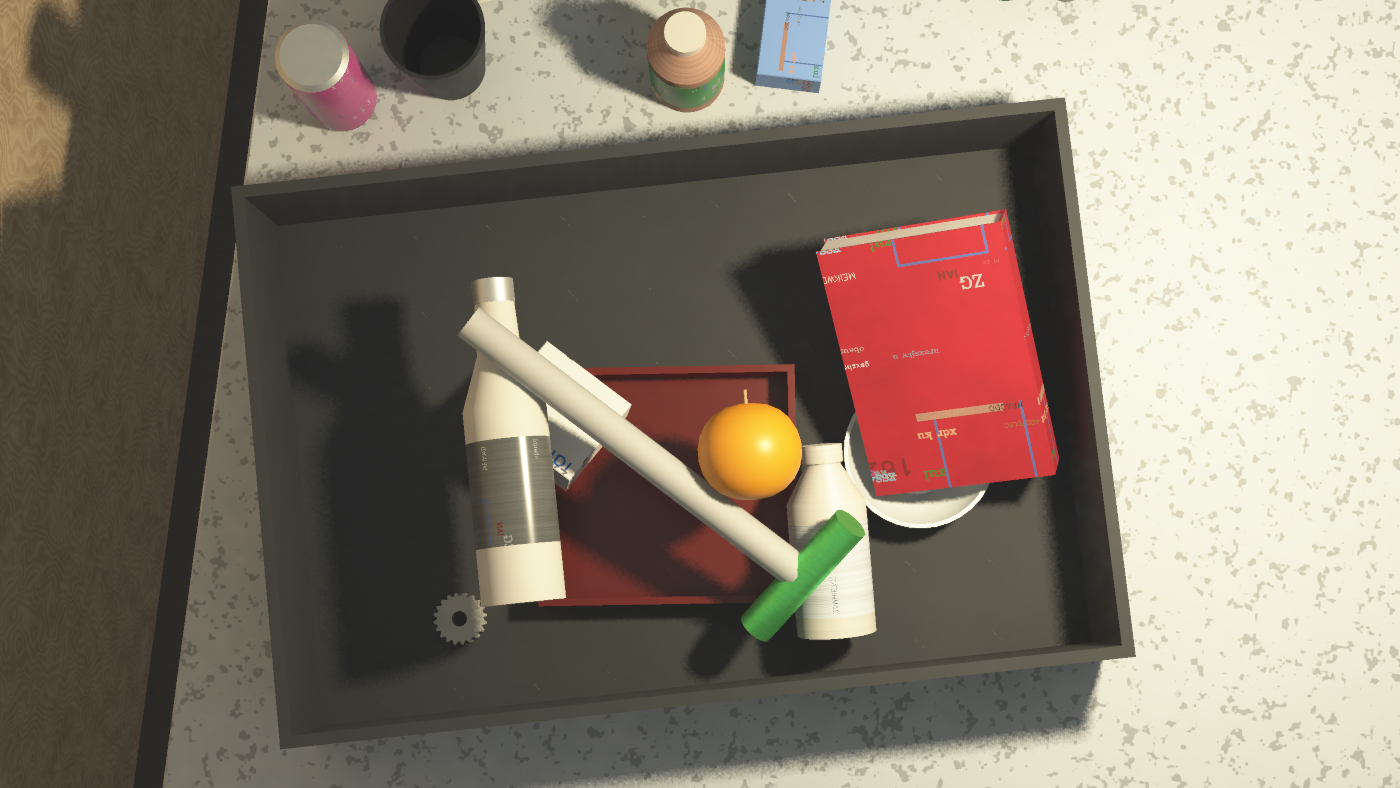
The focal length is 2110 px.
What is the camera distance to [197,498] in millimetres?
2288

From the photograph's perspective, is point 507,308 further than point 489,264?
No

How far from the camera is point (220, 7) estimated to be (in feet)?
7.423

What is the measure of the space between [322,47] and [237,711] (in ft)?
1.643

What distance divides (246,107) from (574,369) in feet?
3.033

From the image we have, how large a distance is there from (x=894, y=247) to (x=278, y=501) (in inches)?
18.72

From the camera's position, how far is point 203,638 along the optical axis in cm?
159.7

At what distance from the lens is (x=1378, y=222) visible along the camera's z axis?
5.319 ft

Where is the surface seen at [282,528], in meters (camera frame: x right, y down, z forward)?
(-0.300, 0.097, 1.516)

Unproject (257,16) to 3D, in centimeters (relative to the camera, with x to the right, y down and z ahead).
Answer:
(-49.1, -41.9, 233.9)

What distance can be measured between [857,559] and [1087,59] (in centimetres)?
43.7

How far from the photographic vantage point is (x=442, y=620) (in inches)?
62.20

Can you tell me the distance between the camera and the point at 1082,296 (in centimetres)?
149.6

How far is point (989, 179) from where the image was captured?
1624 mm

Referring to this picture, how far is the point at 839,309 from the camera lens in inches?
59.69

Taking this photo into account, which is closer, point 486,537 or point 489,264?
point 486,537
